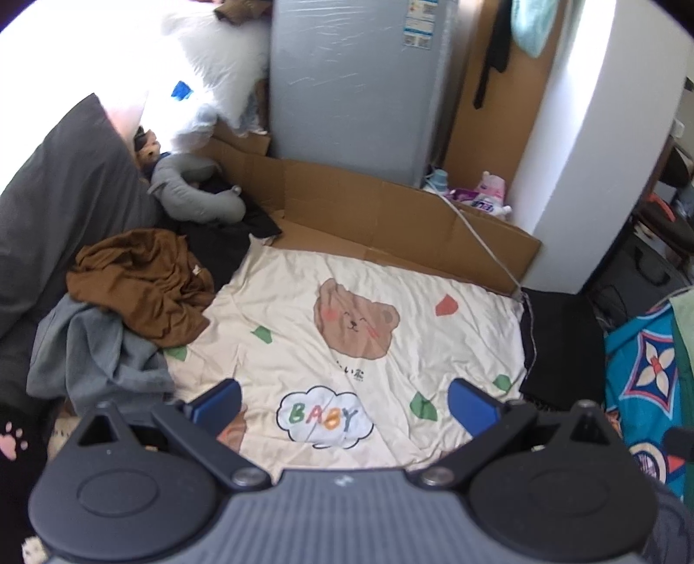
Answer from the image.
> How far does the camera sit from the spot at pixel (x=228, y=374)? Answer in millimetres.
612 mm
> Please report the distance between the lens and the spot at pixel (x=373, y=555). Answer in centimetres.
3.9 cm
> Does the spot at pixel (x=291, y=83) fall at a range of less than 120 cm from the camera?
yes
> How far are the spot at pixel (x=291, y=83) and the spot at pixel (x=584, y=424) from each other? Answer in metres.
0.890 m
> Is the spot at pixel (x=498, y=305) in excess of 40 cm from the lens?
yes
